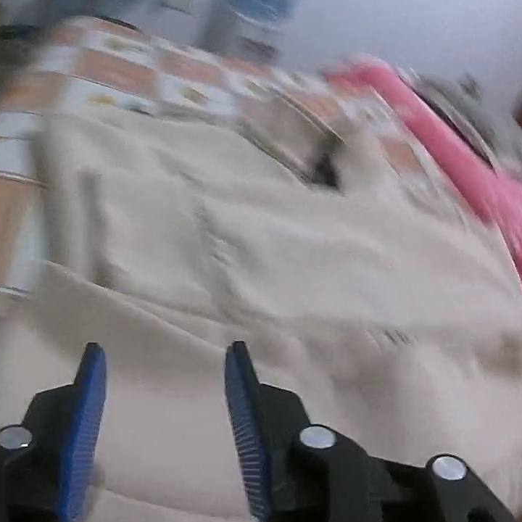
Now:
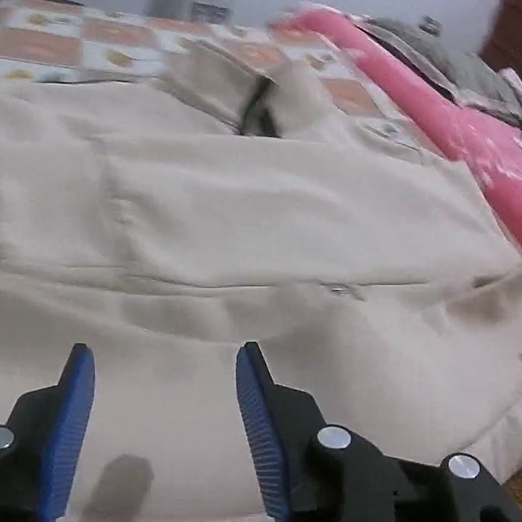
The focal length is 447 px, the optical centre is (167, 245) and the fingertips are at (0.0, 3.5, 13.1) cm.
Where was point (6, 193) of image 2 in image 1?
[113, 218]
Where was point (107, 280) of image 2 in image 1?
[206, 309]
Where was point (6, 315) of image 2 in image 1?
[125, 334]
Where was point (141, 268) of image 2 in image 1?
[235, 302]
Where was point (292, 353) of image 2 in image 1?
[358, 390]
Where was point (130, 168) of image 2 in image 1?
[223, 209]
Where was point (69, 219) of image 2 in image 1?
[171, 249]
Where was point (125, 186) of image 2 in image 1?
[219, 225]
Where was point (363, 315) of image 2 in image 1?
[411, 360]
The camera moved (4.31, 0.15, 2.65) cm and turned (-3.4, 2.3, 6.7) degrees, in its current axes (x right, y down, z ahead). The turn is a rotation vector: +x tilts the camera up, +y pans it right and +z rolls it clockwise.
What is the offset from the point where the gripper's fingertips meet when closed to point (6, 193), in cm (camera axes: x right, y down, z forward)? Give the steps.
Same point in image 1: (113, 218)
Lens distortion: too large to triangulate
Estimated depth ~ 23.3 cm
Right of the camera ~ -8.8 cm
Down from the camera ~ -2.9 cm
From the fingertips = (right, down, depth) - fingertips = (-8.8, -2.9, 23.3) - (0.0, 3.5, 13.1) = (-8.8, -6.4, 10.2) cm
Between the fingers? no
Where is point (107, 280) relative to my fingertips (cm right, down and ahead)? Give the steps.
Same point in image 1: (206, 309)
Lens distortion: small
Corrected for the turn = (206, 309) rotated by (3.4, -2.3, -6.7) degrees = (193, 278)
Disparity in x = 193 - 107 = 86 px
Pixels from centre = 193 - 167 = 26 px
Depth = (focal length * move right - pixels from centre * move ahead) / disparity = (447 * 4.31 - 26 * 2.65) / 86 = (1926.57 - 68.9) / 86 = 1857.67 / 86 = 21.6 cm
Right of the camera = (x - centre x) * depth / focal length = (107 - 167) * 21.6 / 447 = -2.9 cm
Down from the camera = (y - centre y) * depth / focal length = (280 - 245) * 21.6 / 447 = 1.7 cm
From the fingertips = (right, down, depth) - fingertips = (-2.9, 1.7, 21.6) - (0.0, 3.5, 13.1) = (-2.9, -1.8, 8.5) cm
Between the fingers? no
